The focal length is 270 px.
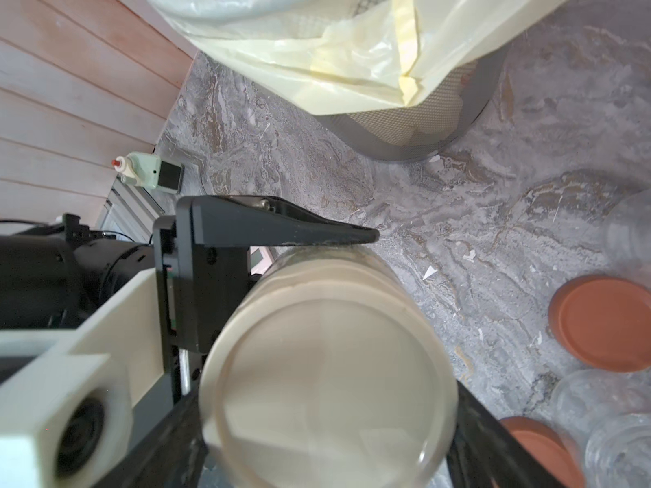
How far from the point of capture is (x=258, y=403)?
81 millimetres

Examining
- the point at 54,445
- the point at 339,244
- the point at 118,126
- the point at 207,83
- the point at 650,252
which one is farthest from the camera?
the point at 118,126

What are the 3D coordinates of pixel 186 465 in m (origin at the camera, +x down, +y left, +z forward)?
(0.053, 0.036, 0.072)

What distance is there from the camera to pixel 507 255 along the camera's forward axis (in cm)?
30.3

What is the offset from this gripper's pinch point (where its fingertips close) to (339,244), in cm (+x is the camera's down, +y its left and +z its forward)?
(-5.0, -0.4, 3.0)

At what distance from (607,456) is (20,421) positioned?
0.429m

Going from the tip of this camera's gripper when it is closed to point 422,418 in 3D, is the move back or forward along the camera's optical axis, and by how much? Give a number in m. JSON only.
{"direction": "back", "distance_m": 0.020}

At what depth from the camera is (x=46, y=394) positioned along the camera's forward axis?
0.065 m

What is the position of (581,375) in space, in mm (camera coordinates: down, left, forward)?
(125, -261, 274)

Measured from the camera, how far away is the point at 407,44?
11.5 cm

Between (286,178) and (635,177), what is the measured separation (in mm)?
404

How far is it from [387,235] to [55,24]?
58.7 cm

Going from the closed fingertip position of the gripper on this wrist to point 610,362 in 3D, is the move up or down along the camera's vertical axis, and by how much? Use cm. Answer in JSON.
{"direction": "down", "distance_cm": 5.4}

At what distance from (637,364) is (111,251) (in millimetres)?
431

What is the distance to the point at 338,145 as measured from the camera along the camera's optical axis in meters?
0.394

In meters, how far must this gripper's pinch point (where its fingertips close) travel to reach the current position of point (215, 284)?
0.075

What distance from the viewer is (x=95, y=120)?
527 mm

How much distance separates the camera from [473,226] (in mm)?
318

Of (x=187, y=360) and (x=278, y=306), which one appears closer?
(x=278, y=306)

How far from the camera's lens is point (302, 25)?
0.115 meters

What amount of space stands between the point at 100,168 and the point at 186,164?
0.217 meters

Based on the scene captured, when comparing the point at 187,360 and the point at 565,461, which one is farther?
the point at 565,461

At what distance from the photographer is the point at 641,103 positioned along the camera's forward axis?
258 millimetres

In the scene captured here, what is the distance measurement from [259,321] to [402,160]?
1.047 ft

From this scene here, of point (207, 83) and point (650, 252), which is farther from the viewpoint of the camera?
point (207, 83)

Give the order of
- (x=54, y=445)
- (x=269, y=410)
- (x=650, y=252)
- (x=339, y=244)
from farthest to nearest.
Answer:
1. (x=650, y=252)
2. (x=339, y=244)
3. (x=269, y=410)
4. (x=54, y=445)

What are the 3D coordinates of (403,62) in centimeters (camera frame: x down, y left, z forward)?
(-7.5, -3.4, 11.9)
